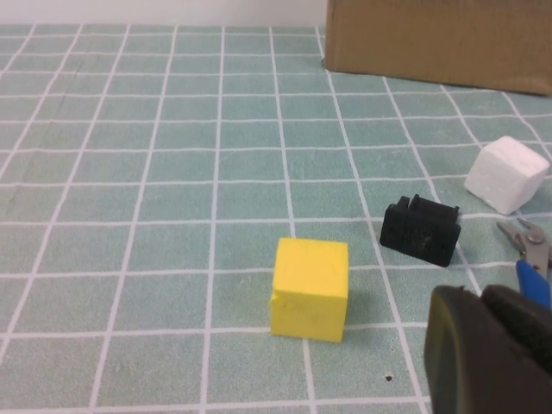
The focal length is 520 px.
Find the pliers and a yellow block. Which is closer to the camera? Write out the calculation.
Pliers: pixel (530, 260), depth ~ 29.2 cm
Yellow block: pixel (310, 289), depth ~ 23.8 cm
Depths: 23.8 < 29.2
Closer to the camera: yellow block
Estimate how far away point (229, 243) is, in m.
0.309
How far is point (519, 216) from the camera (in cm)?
33.1
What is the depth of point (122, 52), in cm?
50.6
